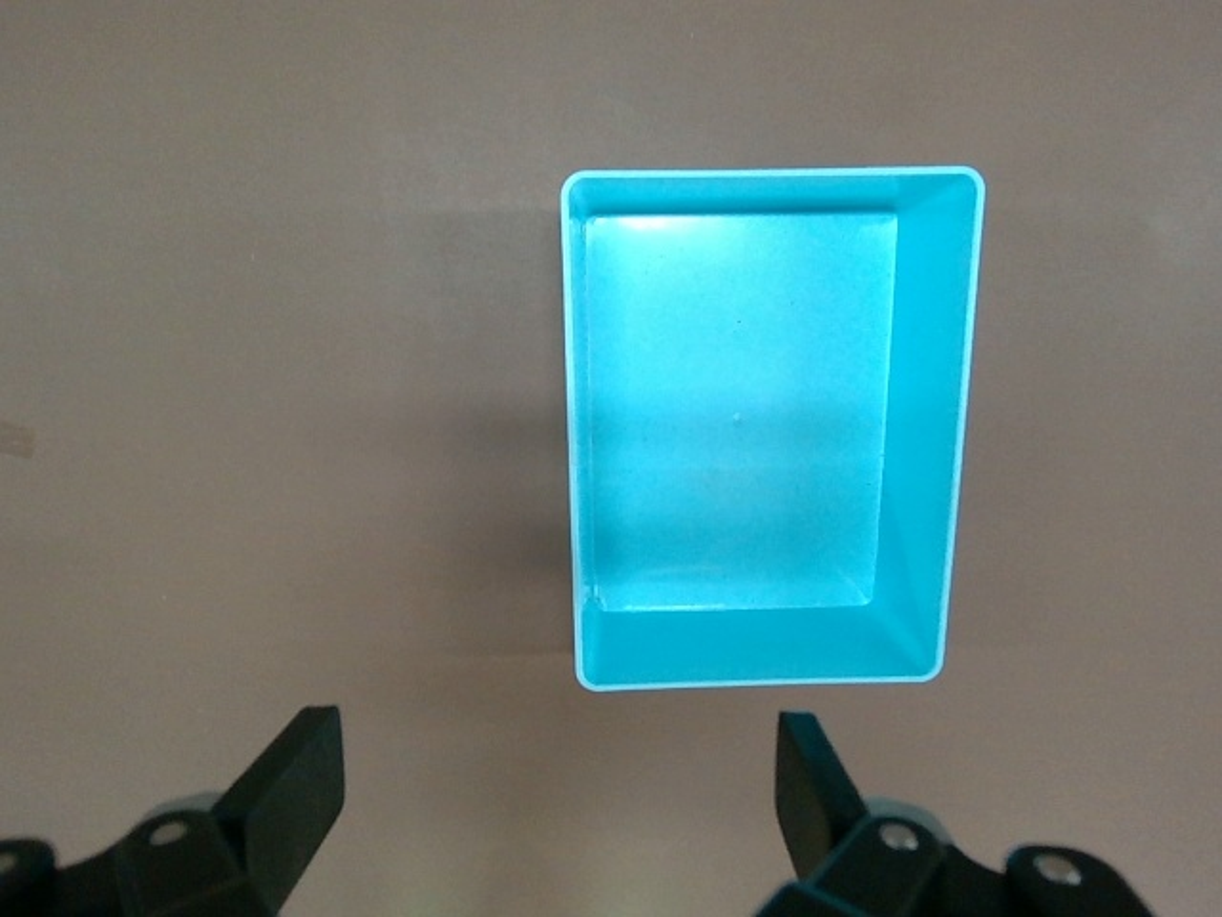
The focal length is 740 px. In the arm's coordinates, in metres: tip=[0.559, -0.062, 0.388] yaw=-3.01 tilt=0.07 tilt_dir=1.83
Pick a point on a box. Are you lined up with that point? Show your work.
Box: at (764, 430)
Where the gripper would land: (590, 443)
Error right in the picture ~ 0.128 m
Error up in the picture ~ 0.008 m
Picture right, in the arm's axes = (cos(yaw), sin(yaw)) = (cos(-3.01), sin(-3.01)) = (-0.991, -0.131)
Picture up, in the arm's axes = (-sin(yaw), cos(yaw)) = (0.131, -0.991)
Move = error right * picture right + error up * picture up = 0.128 * (-0.991, -0.131) + 0.008 * (0.131, -0.991) = (-0.126, -0.025) m
New position = tip + move = (0.559, -0.062) + (-0.126, -0.025) = (0.433, -0.087) m
Distance to move = sqrt((-0.126)**2 + (-0.025)**2) = 0.128 m
Lined up (within 0.02 m)? 0.128 >= 0.02, so no
